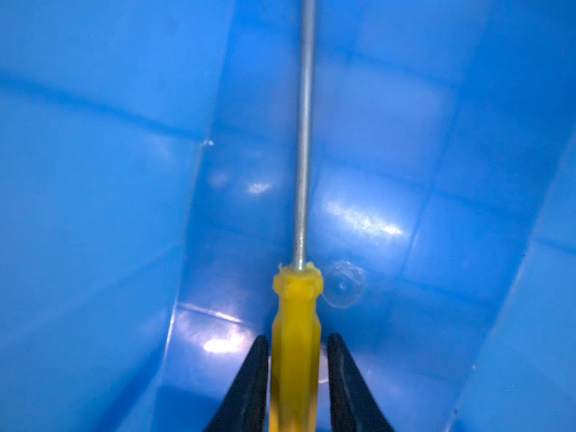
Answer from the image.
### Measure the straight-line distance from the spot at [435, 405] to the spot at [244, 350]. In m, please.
0.083 meters.

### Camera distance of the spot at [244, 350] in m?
0.100 meters.

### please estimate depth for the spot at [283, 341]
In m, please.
0.079 meters.

